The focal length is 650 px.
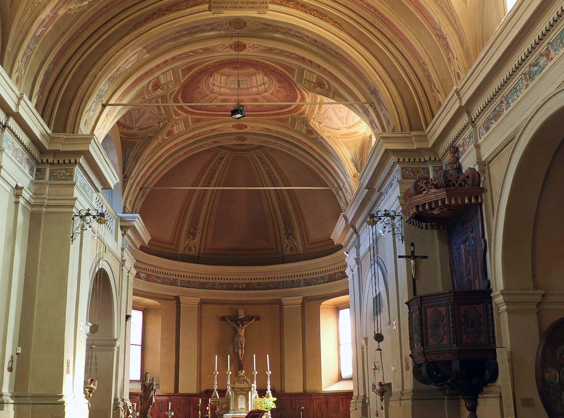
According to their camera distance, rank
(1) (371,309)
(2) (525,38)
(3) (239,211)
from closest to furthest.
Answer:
(2) (525,38)
(1) (371,309)
(3) (239,211)

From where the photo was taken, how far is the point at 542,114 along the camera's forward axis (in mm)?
7483

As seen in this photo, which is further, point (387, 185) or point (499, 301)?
point (387, 185)

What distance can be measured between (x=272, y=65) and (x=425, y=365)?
8.12 m

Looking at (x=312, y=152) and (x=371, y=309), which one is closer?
(x=371, y=309)

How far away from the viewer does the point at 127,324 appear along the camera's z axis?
1559 centimetres

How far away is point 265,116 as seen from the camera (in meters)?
17.0

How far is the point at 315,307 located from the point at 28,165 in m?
11.6

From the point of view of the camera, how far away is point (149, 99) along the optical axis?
1485 centimetres

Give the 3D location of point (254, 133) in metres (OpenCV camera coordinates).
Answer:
(-0.78, -2.08, 18.13)

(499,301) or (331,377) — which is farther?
(331,377)

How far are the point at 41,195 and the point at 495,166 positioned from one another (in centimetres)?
707

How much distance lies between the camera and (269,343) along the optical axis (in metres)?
20.3

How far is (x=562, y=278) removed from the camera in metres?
8.42

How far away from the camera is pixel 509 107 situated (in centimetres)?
849

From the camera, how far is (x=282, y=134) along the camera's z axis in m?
17.7

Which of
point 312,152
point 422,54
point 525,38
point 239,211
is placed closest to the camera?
point 525,38

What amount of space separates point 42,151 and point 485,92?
23.0 feet

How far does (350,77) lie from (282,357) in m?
10.0

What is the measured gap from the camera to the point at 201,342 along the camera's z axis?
19998 millimetres

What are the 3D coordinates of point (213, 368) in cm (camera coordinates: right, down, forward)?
(-214, 500, 1993)

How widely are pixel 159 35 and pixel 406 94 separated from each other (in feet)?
15.0

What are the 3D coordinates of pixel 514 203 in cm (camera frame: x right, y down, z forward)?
(290, -6, 834)
